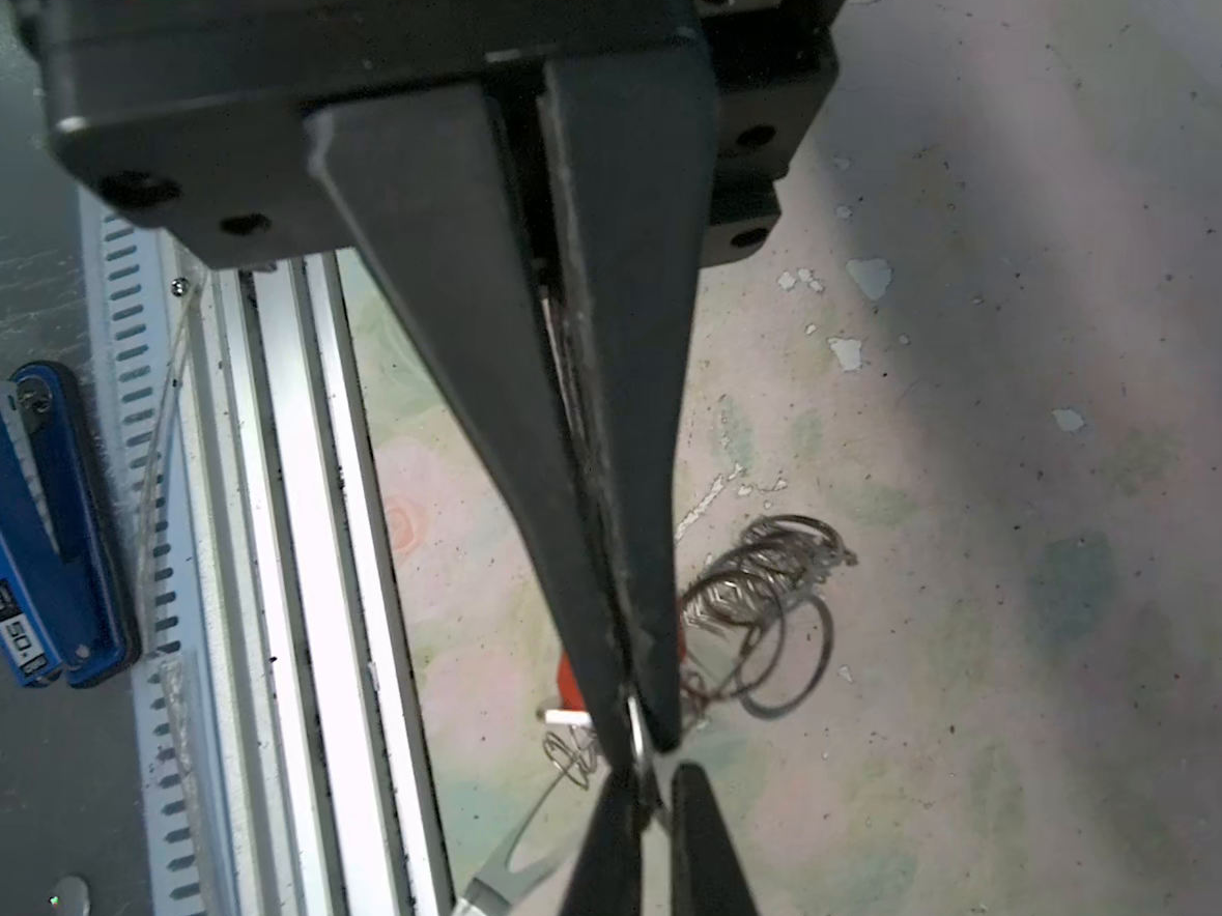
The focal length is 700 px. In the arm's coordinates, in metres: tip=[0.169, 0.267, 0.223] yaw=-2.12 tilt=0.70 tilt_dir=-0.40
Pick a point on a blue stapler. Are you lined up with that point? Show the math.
Blue stapler: at (46, 583)
Spot straight below the gripper: (705, 642)
Offset right in the image ≈ -0.296 m
Offset up in the image ≈ 0.020 m
Image right, in the arm's axes = (cos(yaw), sin(yaw)) = (cos(-2.12), sin(-2.12)) = (-0.522, -0.853)
Image up, in the arm's axes = (-sin(yaw), cos(yaw)) = (0.853, -0.522)
Move = offset right × image right + offset up × image up = -0.296 × (-0.522, -0.853) + 0.020 × (0.853, -0.522) = (0.172, 0.242) m
Goal = tip + move = (0.169, 0.267) + (0.172, 0.242) = (0.341, 0.509) m
Distance to move = √(0.172² + 0.242²) = 0.297 m
Lined up (within 0.02 m)? 0.297 ≥ 0.02, so no
